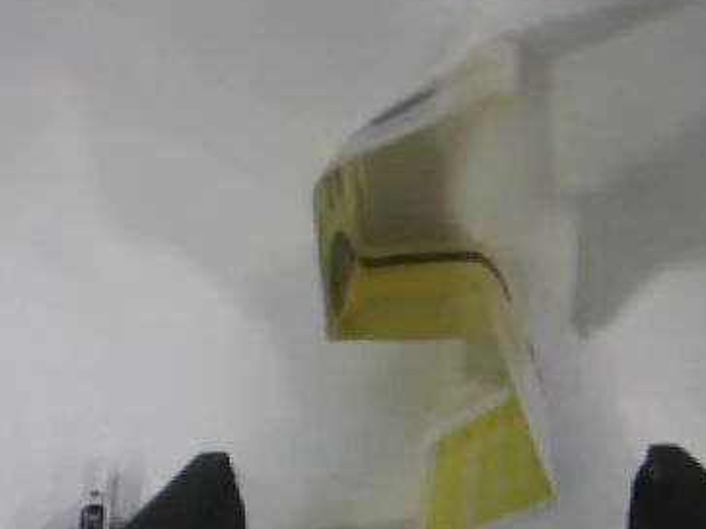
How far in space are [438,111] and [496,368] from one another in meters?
0.043

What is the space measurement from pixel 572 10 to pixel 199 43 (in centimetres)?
5.6

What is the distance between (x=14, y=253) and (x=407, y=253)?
0.064 metres

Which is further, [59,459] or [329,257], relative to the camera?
[59,459]

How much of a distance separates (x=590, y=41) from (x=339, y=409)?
72 mm

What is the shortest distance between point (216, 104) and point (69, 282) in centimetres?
4.0

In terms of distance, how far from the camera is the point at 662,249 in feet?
0.480

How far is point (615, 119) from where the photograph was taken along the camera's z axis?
0.466 ft

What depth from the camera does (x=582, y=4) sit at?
0.454ft

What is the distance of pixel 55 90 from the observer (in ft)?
0.504

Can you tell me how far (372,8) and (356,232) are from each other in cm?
3.4

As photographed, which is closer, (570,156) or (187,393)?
(570,156)

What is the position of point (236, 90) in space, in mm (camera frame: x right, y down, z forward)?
(-18, -27, 149)

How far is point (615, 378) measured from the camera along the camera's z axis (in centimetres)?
15.3

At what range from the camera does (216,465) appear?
0.113m

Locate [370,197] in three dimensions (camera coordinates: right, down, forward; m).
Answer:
(0.003, -0.011, 0.151)

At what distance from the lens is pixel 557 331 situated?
0.501ft

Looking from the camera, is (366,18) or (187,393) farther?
(187,393)

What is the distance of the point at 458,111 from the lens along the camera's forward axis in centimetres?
14.5

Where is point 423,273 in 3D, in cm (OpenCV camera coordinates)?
(1.1, 0.1, 14.8)

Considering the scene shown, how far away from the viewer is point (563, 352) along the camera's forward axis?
153 millimetres
